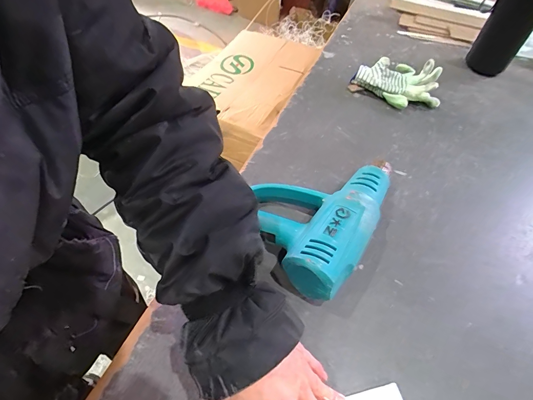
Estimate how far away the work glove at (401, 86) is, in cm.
69.3
